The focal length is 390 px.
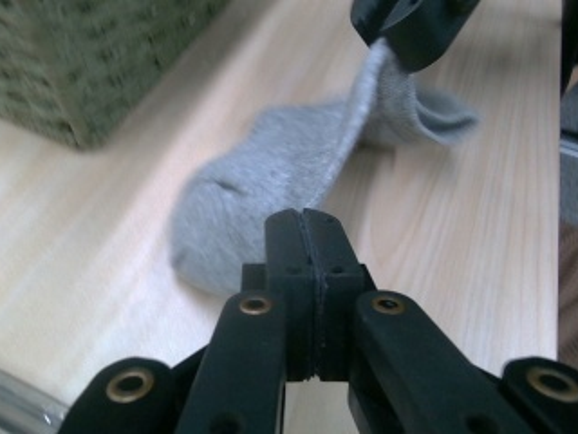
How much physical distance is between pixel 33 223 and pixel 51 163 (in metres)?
0.030

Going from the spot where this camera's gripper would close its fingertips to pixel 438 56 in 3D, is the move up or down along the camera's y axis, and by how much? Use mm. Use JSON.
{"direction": "up", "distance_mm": 58}

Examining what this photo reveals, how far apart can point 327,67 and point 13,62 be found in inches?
5.87

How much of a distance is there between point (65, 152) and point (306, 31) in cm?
15.1

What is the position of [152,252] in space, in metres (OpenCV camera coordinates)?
(-0.052, 0.013, 0.146)

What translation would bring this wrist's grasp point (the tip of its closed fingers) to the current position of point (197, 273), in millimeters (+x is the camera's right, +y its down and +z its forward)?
(-33, 13, 17)

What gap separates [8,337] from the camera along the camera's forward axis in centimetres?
12.3

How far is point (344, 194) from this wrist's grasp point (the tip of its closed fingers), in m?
0.066

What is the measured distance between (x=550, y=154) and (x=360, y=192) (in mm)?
106

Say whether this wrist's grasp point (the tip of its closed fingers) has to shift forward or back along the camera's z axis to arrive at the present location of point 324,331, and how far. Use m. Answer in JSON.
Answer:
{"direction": "back", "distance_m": 0.035}

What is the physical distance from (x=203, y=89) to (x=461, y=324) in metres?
0.157

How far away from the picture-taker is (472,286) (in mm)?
159

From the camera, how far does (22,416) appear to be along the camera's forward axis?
0.111 metres

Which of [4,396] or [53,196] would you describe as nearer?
[4,396]

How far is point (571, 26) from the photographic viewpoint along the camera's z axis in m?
0.277

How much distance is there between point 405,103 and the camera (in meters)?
0.142

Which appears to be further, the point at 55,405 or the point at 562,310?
the point at 562,310

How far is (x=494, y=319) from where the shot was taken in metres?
0.153

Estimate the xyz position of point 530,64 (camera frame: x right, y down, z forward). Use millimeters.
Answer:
(145, -92, 245)

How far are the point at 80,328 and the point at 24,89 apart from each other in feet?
0.311

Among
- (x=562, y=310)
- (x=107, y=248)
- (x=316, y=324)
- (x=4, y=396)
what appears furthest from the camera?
(x=562, y=310)

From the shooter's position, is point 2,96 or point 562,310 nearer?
point 2,96

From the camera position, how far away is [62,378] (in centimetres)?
11.9

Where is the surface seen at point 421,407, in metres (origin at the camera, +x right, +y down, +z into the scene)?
(0.017, 0.024, 0.050)

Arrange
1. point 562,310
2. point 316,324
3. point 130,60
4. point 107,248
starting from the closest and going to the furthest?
point 316,324, point 107,248, point 130,60, point 562,310

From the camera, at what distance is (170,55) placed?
0.637 ft

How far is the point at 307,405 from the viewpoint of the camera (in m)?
0.125
